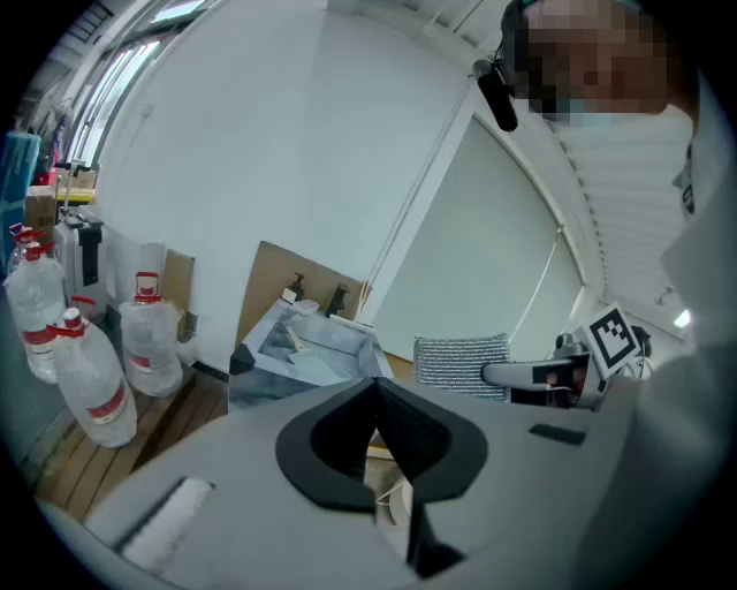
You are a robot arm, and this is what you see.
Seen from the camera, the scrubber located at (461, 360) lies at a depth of 20.8cm.
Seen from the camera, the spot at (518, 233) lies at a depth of 120.1cm.
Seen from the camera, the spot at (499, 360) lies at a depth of 18.8cm.
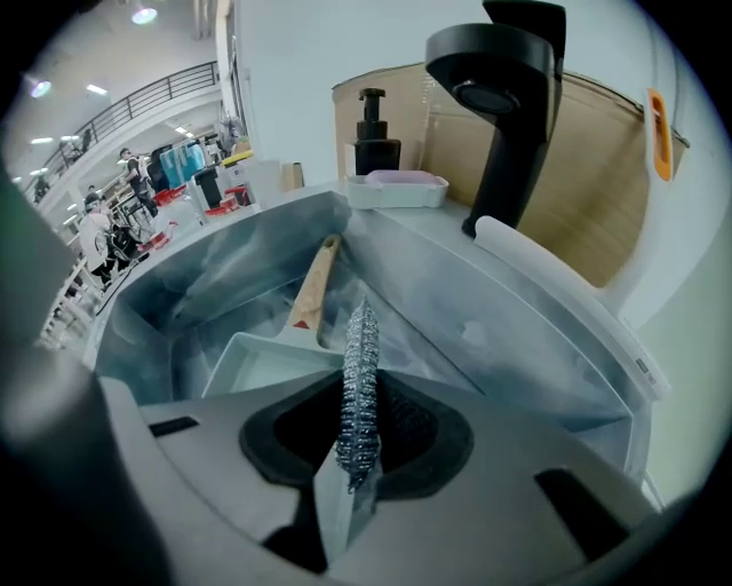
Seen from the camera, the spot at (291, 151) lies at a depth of 65.5cm.
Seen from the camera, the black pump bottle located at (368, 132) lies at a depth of 19.0cm.
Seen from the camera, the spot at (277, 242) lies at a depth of 23.0cm.
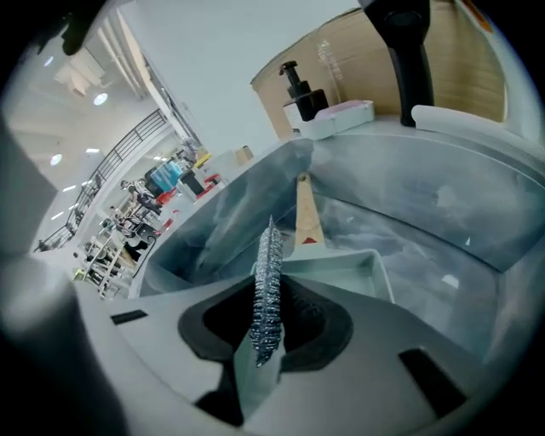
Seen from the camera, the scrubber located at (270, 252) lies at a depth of 9.6cm.
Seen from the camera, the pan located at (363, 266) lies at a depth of 13.6cm.
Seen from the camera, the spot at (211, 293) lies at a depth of 6.5cm.
